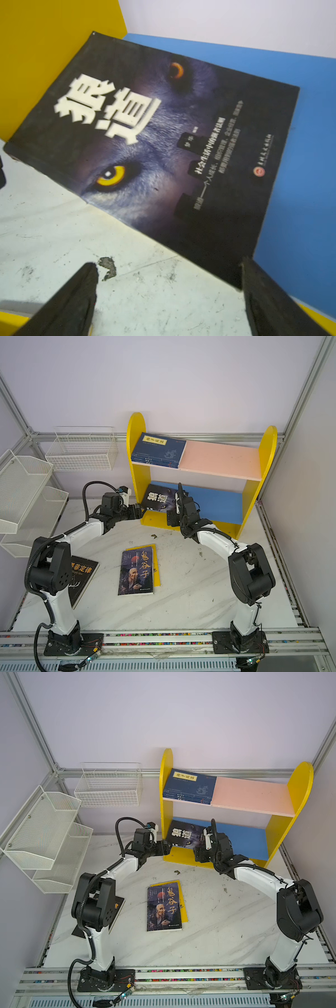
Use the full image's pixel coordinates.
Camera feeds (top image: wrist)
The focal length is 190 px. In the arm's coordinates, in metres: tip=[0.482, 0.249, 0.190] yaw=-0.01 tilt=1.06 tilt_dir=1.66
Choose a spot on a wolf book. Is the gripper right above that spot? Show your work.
Wolf book: at (163, 146)
Going straight down, the gripper lands at: (188, 286)
Error right in the picture ≈ -0.001 m
Error up in the picture ≈ 0.081 m
Picture right, in the arm's axes = (cos(yaw), sin(yaw)) = (cos(-0.01), sin(-0.01)) = (1.000, -0.010)
Picture up, in the arm's axes = (-sin(yaw), cos(yaw)) = (0.010, 1.000)
Move = error right × picture right + error up × picture up = -0.001 × (1.000, -0.010) + 0.081 × (0.010, 1.000) = (0.000, 0.081) m
Goal = tip + move = (0.482, 0.249) + (0.000, 0.081) = (0.482, 0.330) m
Length of the move = √(0.000² + 0.081²) = 0.081 m
Lined up (within 0.02 m)? 0.081 ≥ 0.02, so no
